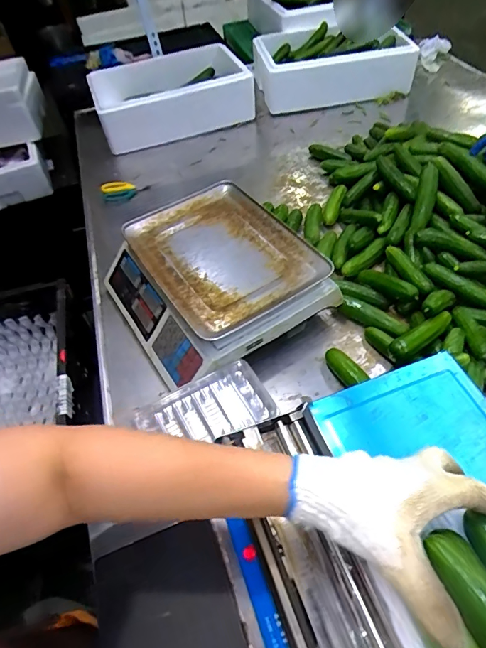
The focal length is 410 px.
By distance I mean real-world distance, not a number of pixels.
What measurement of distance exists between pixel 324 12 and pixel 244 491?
4.108 feet

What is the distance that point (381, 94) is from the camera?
110.2 centimetres

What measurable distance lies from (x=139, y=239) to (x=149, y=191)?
36.6cm

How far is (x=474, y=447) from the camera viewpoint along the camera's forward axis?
1.306 feet

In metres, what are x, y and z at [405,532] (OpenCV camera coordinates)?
(0.104, 0.134, 0.265)

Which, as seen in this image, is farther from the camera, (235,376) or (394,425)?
(235,376)

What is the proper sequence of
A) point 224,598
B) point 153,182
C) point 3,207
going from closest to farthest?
point 224,598
point 153,182
point 3,207

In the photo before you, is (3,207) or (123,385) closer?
(123,385)

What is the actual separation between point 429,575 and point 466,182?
74.5 centimetres

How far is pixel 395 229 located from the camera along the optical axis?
2.538 ft

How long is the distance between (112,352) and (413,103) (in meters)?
1.04

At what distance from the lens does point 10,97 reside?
45.35 inches

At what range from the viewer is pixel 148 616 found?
0.38 meters

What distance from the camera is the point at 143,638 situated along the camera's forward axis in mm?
375

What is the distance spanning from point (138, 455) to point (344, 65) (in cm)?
109.8

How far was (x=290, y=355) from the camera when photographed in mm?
681

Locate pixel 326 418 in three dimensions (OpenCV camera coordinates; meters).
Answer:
(0.085, 0.097, 0.422)

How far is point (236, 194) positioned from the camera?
75.6 centimetres

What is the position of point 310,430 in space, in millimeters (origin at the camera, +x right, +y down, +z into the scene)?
(70, 110, 423)

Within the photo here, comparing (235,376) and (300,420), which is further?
(235,376)

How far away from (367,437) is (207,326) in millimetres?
276

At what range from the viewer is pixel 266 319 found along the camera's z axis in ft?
2.00

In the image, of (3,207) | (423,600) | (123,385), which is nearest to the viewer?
(423,600)
